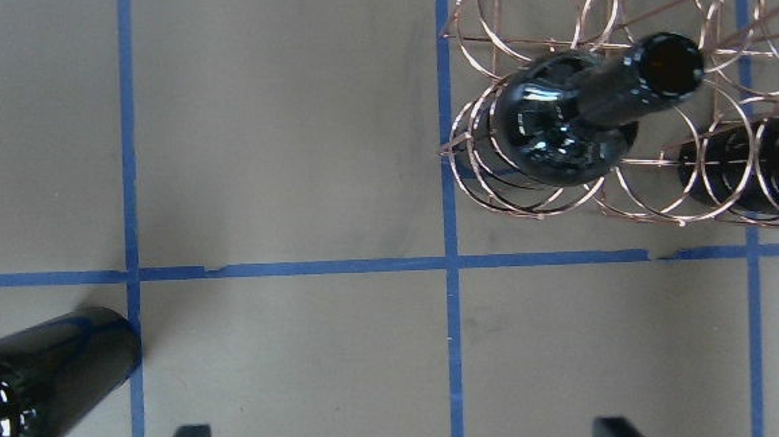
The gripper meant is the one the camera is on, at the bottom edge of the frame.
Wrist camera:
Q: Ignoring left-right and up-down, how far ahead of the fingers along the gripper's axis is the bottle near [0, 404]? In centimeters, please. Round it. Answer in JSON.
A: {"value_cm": 15}
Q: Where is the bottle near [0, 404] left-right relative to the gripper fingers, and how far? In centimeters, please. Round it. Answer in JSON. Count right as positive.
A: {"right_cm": -19}
